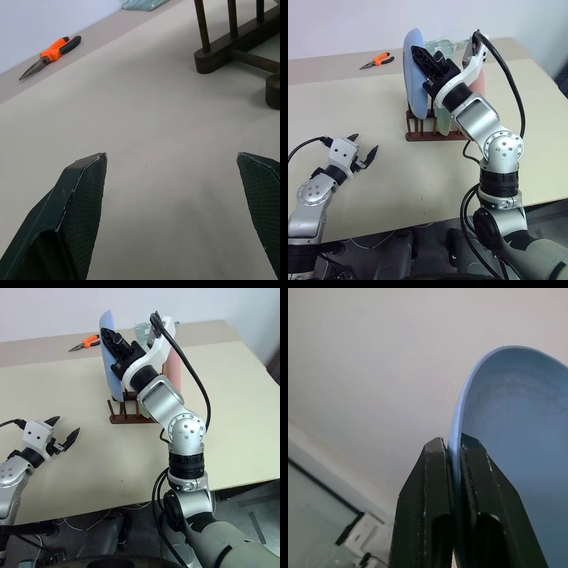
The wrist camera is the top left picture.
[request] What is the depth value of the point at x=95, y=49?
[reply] Looks like 429 mm.
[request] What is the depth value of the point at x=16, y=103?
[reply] Looks like 356 mm.
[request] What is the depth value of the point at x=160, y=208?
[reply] Looks like 129 mm.
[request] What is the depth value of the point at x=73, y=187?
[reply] Looks like 70 mm.
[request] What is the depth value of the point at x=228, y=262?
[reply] Looks like 95 mm.
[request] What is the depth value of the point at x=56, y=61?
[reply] Looks like 464 mm.
